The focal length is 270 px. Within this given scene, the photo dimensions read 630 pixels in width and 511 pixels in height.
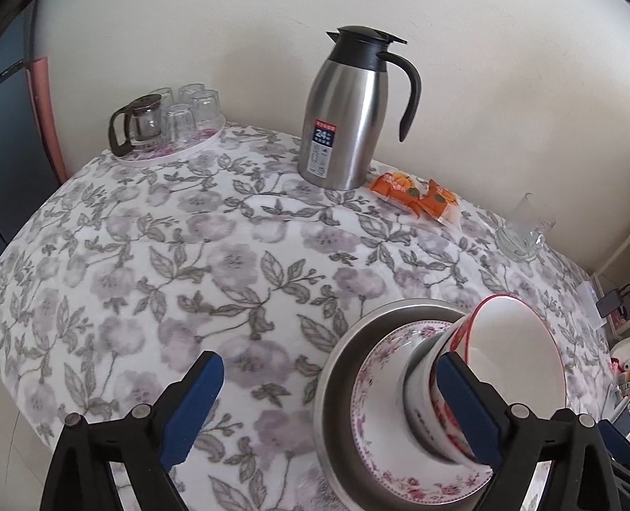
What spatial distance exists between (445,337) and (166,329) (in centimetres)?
26.8

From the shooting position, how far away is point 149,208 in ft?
1.211

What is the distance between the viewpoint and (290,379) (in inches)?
9.73

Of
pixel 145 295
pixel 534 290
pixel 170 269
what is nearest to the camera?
pixel 145 295

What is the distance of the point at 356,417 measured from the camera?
7.32 inches

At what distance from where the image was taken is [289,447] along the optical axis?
0.203 meters

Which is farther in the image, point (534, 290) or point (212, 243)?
point (534, 290)

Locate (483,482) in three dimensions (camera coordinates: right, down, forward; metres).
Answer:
(0.147, 0.197, 0.140)

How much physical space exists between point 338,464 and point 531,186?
2.097ft

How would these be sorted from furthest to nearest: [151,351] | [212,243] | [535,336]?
1. [212,243]
2. [151,351]
3. [535,336]

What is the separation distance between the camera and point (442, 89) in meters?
0.412

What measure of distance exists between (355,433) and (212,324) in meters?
0.183

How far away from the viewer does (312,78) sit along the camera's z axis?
0.482m

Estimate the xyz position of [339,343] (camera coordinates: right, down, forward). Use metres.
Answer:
(0.020, 0.074, 0.220)

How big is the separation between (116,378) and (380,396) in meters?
0.272

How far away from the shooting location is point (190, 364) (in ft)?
0.788

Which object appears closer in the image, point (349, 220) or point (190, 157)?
point (349, 220)

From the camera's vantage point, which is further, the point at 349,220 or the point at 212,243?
the point at 349,220

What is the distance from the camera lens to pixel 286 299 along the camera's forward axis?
306 mm

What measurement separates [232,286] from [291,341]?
0.094 m

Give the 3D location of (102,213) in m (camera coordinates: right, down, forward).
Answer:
(-0.353, -0.077, 0.350)

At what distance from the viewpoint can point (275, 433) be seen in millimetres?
210

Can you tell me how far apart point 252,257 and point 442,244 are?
27.7cm
